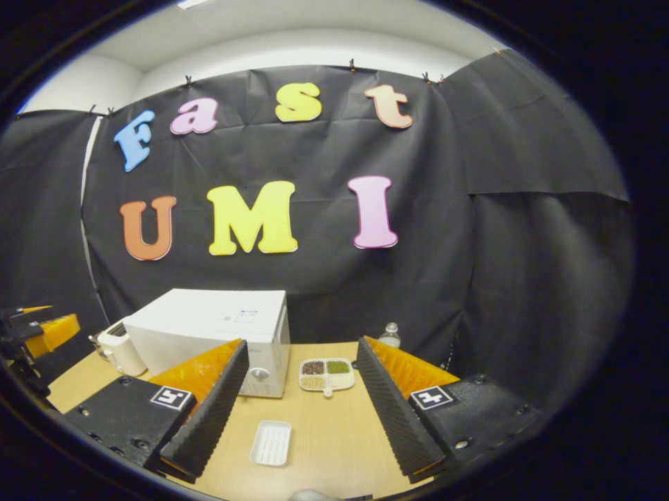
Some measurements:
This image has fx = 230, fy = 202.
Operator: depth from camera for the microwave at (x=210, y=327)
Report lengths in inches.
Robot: About 16.4in
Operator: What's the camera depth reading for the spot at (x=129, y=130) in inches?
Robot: About 23.2in
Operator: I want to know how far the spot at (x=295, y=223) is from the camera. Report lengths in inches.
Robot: About 31.9in
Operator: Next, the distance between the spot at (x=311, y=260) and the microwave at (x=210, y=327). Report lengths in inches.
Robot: About 18.6in
